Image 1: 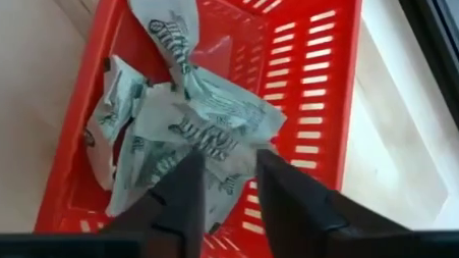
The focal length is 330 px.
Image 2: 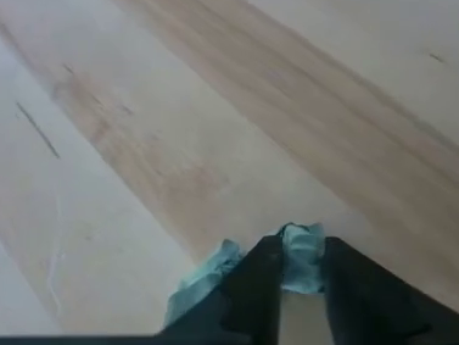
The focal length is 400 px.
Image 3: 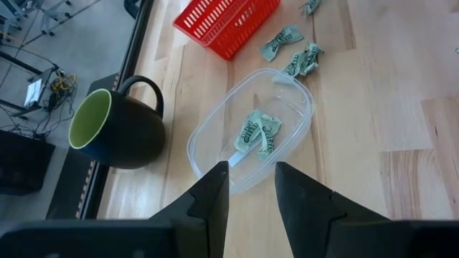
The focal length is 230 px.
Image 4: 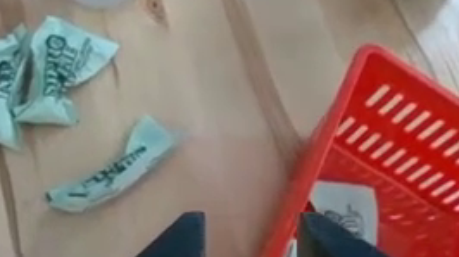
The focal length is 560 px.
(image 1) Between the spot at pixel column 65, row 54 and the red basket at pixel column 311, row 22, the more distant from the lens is the red basket at pixel column 311, row 22.
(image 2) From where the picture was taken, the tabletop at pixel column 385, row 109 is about 0.116 meters away.
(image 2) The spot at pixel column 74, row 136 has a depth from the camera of 0.150 meters.
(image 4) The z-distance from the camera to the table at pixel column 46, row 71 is 0.225 meters.
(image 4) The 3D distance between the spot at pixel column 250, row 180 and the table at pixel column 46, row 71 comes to 0.099 meters.
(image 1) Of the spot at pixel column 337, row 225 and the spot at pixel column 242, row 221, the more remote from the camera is the spot at pixel column 242, row 221.
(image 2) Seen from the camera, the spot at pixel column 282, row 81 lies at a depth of 0.129 meters.
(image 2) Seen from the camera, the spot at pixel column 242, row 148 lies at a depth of 0.127 meters.
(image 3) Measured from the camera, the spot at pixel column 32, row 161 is 2.091 meters away.
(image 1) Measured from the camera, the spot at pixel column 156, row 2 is 0.157 meters away.
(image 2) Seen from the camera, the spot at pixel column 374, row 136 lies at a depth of 0.115 meters.
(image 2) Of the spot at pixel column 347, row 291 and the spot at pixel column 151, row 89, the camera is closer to the spot at pixel column 347, row 291.
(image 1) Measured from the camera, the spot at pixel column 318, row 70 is 0.168 meters away.
